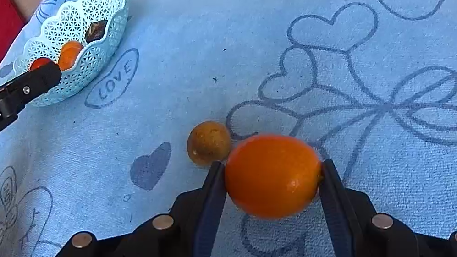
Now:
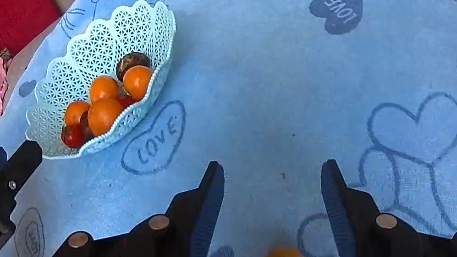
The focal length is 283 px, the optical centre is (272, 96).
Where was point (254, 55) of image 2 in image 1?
[197, 6]
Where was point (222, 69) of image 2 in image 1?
[171, 20]
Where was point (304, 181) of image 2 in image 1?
[232, 79]
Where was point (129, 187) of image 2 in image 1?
[89, 119]
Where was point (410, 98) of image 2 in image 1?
[326, 9]
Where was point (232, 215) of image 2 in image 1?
[171, 116]
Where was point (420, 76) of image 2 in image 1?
out of view
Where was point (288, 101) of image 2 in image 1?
[221, 28]
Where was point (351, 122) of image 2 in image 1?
[274, 32]
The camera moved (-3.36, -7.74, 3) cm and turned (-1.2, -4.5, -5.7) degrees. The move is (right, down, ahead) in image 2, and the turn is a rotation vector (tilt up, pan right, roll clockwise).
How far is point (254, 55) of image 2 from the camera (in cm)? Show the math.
Match in image 1: (197, 6)
Lens distortion: too large to triangulate
Depth: about 28.1 cm
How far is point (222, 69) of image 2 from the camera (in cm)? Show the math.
Match in image 1: (171, 20)
Lens distortion: too large to triangulate
Depth: about 27.7 cm
